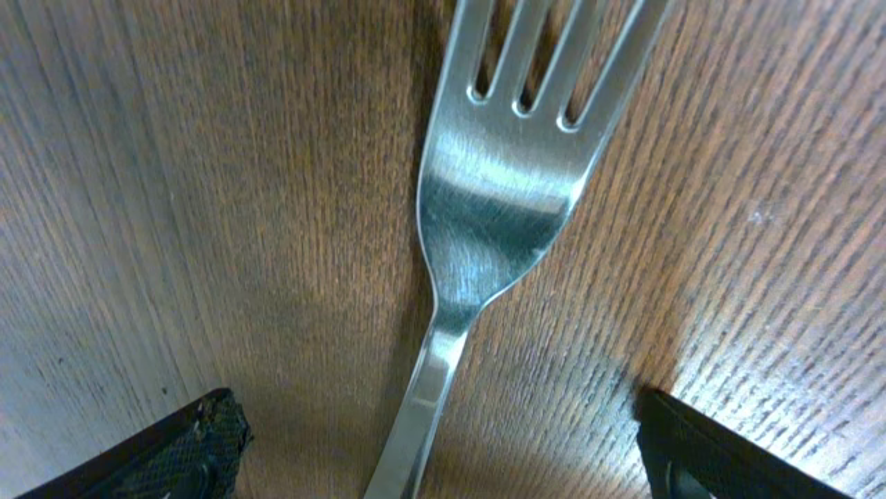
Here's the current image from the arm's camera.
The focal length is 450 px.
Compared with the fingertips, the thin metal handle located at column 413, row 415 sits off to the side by 0.6 centimeters to the left.
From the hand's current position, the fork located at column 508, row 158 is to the right.
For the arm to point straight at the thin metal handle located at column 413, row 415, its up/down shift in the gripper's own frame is 0.9 centimeters down.
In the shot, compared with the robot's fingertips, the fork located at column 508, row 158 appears higher.
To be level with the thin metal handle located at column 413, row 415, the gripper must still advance 0.9 centimeters.
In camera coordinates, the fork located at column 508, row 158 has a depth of 7.1 centimeters.
